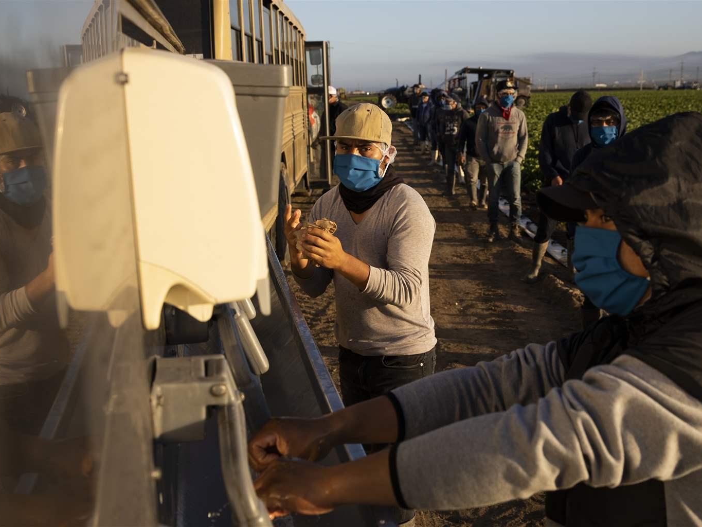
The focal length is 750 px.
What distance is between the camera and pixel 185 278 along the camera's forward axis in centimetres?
102

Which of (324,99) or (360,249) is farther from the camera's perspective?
(324,99)

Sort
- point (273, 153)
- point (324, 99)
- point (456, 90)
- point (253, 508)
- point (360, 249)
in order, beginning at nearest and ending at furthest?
point (253, 508)
point (273, 153)
point (360, 249)
point (324, 99)
point (456, 90)

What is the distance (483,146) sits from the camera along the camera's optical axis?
961 centimetres

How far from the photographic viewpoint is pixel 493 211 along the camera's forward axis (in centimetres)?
1010

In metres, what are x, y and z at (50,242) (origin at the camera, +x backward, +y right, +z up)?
(-1.04, -0.41, 0.03)

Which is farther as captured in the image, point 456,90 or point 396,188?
point 456,90

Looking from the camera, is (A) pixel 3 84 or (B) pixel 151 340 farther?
(B) pixel 151 340

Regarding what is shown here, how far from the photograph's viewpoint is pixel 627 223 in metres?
1.46

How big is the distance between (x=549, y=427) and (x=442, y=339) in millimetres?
5522

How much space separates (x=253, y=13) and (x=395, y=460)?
750 cm

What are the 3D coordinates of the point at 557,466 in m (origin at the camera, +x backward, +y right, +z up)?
(-1.26, 0.35, -0.35)

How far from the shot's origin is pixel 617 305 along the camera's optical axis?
165 centimetres

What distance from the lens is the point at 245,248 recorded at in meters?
1.05

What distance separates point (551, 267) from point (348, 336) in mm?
5976

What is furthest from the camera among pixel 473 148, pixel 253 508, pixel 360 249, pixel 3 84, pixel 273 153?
pixel 473 148

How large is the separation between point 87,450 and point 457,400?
98 centimetres

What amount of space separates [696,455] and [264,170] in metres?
1.38

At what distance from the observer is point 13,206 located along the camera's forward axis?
104 cm

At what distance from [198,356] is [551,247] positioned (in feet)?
28.6

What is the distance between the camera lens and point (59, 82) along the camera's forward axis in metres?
1.05

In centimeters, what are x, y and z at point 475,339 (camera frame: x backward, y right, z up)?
(-676, 114, -69)

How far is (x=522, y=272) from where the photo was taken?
28.9ft
